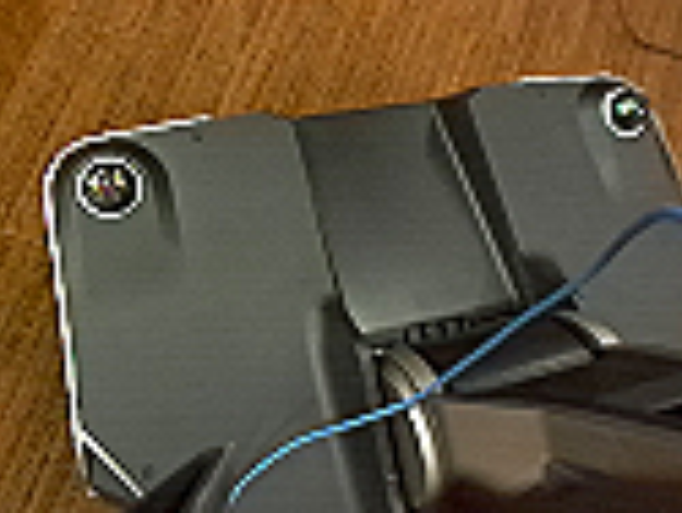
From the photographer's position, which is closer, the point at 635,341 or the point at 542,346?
the point at 542,346

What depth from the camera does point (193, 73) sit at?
725mm

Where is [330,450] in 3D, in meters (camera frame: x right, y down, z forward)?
(-0.009, 0.156, 0.398)

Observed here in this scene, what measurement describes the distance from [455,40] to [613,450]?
2.622 feet

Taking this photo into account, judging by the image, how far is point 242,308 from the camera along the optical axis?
0.417 m

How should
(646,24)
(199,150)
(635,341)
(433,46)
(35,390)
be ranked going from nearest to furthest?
(199,150)
(635,341)
(35,390)
(433,46)
(646,24)

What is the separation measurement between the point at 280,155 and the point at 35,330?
0.425m

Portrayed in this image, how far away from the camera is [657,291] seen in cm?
53.8

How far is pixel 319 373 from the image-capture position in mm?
416

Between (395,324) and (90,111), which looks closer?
(395,324)

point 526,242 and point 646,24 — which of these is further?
point 646,24

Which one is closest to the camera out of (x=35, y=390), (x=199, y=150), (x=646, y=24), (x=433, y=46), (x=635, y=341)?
(x=199, y=150)

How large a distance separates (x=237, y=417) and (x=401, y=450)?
131 mm

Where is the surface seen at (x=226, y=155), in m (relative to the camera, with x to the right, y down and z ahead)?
(-0.105, -0.092, 0.445)

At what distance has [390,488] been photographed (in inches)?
15.15

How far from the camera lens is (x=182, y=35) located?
727mm

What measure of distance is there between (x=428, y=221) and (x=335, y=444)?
9.47 inches

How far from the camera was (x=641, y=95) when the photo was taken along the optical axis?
0.578m

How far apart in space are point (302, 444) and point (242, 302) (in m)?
0.125

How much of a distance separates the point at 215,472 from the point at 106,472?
1.065ft

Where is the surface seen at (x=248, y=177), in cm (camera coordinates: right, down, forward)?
(-8.5, -7.2, 44.5)

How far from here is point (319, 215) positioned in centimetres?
49.2

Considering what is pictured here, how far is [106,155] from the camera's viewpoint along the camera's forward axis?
40.9 centimetres
